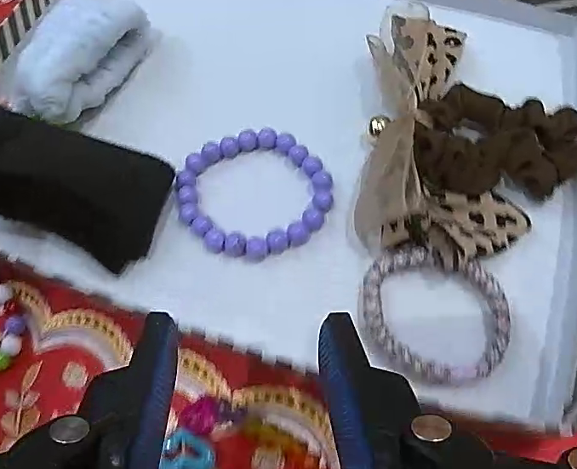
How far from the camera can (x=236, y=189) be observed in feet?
0.786

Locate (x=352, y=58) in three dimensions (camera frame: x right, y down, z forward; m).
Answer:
(0.035, -0.093, 0.267)

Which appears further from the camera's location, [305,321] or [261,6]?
[261,6]

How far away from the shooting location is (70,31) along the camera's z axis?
9.53 inches

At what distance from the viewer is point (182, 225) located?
9.22 inches

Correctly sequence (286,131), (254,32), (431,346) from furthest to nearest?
1. (254,32)
2. (286,131)
3. (431,346)

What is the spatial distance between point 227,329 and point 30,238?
113 millimetres

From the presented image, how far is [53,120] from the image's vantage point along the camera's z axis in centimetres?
24.7

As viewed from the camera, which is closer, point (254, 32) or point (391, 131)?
point (391, 131)

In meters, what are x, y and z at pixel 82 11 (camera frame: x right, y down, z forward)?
(-0.111, -0.120, 0.250)

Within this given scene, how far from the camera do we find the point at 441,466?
0.074 meters

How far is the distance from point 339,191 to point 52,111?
14.8 centimetres

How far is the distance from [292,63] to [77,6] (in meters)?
0.125

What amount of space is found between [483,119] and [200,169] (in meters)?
0.134

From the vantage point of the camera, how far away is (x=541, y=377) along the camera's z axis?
0.188m

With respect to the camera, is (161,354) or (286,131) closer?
(161,354)

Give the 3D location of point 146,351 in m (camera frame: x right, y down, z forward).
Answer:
(-0.028, 0.024, 0.102)

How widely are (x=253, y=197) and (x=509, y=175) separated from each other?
0.119m

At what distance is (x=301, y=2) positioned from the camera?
0.951ft

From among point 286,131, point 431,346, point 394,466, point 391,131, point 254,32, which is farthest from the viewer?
point 254,32

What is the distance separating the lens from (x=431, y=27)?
0.780ft

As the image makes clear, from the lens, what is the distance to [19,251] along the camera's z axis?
9.32 inches

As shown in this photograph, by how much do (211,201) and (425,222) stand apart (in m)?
0.097
